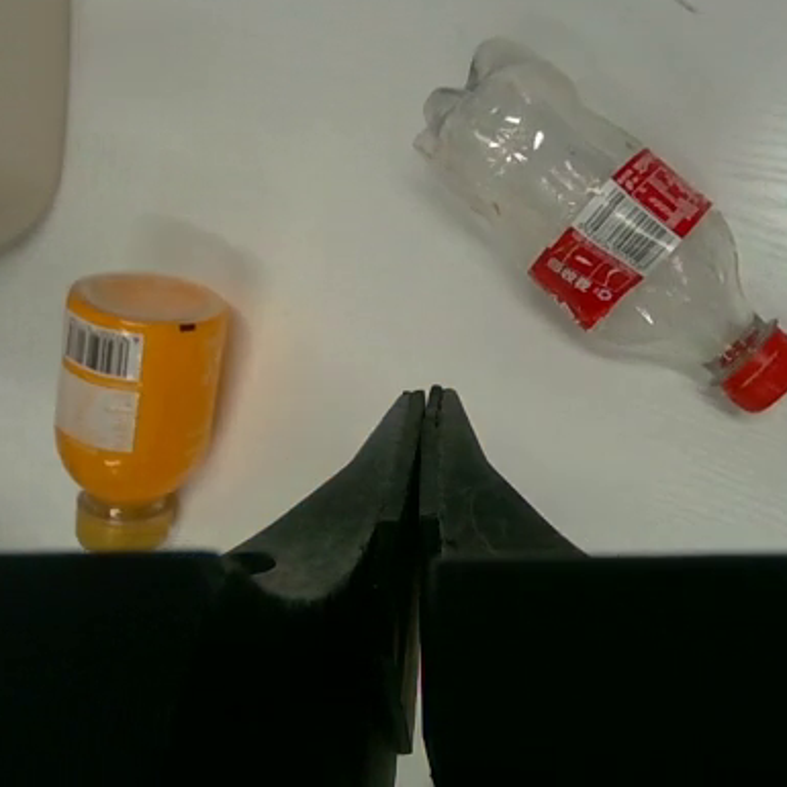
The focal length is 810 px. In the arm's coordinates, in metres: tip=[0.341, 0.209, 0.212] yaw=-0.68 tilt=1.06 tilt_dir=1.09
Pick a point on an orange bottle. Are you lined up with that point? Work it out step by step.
Orange bottle: at (142, 332)
Going straight down, the gripper lands at: (599, 415)
Error right in the image ≈ -0.162 m
Error up in the image ≈ 0.033 m
Image right, in the arm's axes = (cos(yaw), sin(yaw)) = (cos(-0.68), sin(-0.68)) = (0.778, -0.629)
Image up, in the arm's axes = (-sin(yaw), cos(yaw)) = (0.629, 0.778)
Move = error right · image right + error up · image up = -0.162 · (0.778, -0.629) + 0.033 · (0.629, 0.778) = (-0.105, 0.128) m
New position = tip + move = (0.341, 0.209) + (-0.105, 0.128) = (0.236, 0.337) m
Distance to move = √((-0.105)² + 0.128²) = 0.166 m
Lined up (within 0.02 m)? 0.166 ≥ 0.02, so no
